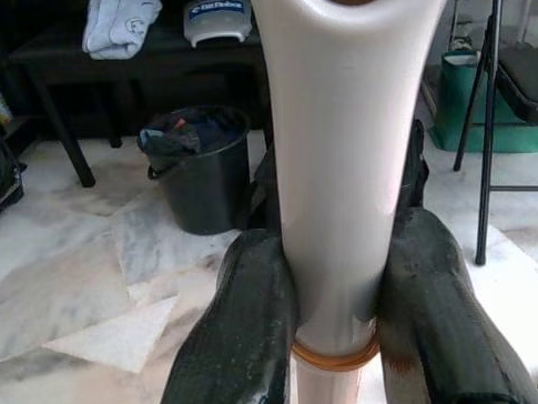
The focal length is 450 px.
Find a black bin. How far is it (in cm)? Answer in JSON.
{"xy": [204, 184], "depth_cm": 106.5}
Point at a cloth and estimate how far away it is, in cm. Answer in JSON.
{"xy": [121, 14], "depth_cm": 107.7}
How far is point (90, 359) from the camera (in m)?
0.913
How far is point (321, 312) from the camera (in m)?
0.089
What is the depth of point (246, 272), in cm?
7.9
